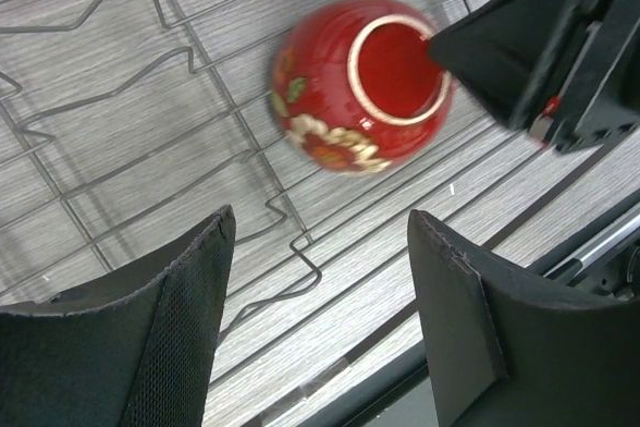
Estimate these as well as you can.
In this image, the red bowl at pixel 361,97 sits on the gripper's right.
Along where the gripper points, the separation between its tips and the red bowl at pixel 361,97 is eighty-nine millimetres.
